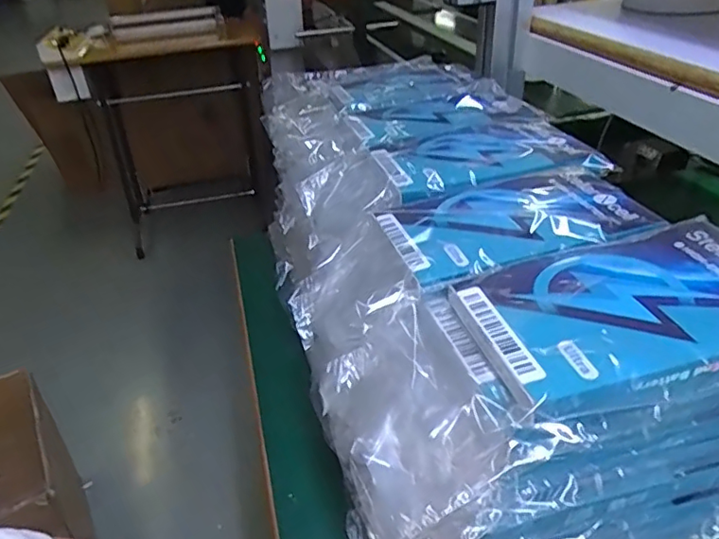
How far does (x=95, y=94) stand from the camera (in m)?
1.687

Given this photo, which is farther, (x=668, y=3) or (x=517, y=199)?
(x=668, y=3)

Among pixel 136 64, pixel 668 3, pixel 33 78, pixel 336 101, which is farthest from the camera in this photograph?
pixel 33 78

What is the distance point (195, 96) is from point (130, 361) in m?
1.078

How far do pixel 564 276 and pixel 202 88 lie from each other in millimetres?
1876

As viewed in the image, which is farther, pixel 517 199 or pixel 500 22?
pixel 500 22

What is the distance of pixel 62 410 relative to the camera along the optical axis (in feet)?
7.043

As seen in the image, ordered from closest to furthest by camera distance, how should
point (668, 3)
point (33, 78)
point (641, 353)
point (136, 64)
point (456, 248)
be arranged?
point (641, 353) → point (456, 248) → point (668, 3) → point (136, 64) → point (33, 78)

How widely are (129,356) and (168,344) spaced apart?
16.4cm

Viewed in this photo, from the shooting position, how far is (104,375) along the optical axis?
7.239 feet

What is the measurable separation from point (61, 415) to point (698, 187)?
2169 mm

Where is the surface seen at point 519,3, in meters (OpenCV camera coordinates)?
(0.155, -0.258, 0.558)

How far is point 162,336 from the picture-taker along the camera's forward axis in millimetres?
2273

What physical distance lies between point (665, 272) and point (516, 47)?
15.50 inches

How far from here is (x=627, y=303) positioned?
0.799 feet

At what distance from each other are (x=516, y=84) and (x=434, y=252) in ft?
1.276

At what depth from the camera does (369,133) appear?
41.9 centimetres

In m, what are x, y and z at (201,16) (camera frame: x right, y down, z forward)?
(-0.497, -0.799, 1.751)

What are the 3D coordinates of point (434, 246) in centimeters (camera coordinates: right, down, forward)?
(3.9, -1.2, 29.6)

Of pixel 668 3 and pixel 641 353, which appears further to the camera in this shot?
pixel 668 3

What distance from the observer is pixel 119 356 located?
7.162ft

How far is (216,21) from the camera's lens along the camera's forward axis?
1.789m

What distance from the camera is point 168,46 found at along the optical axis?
1.915m
